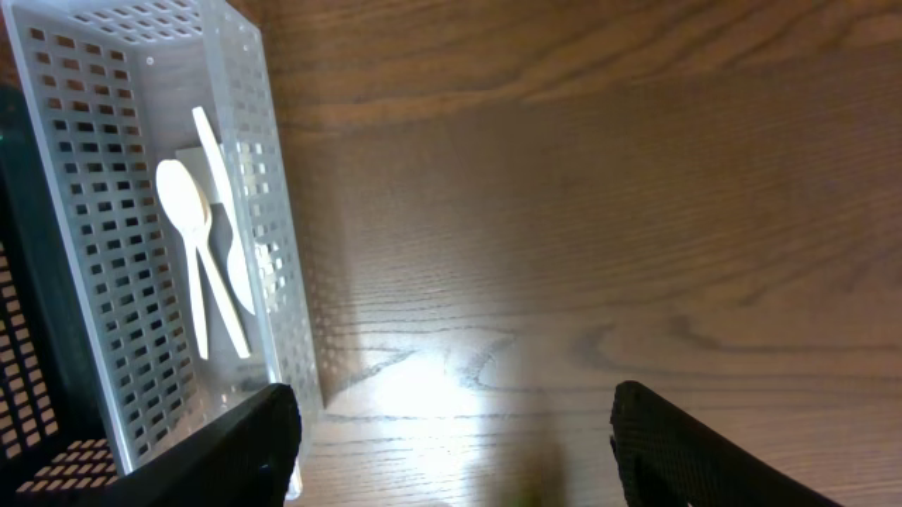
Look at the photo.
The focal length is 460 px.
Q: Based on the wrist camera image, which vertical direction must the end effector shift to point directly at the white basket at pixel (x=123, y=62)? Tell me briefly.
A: Up, in the image.
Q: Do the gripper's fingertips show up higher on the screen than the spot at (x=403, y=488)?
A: Yes.
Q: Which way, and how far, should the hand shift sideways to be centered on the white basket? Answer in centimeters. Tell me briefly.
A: 24.4 cm to the left, more or less.
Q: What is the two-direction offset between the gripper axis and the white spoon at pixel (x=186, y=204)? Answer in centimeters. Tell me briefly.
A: Move 20.0 cm to the left and 4.1 cm down.
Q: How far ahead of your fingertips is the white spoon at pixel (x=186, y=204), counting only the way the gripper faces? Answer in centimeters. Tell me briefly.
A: Roughly 25.7 cm ahead of the tips.
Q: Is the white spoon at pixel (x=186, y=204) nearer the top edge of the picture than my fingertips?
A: Yes.
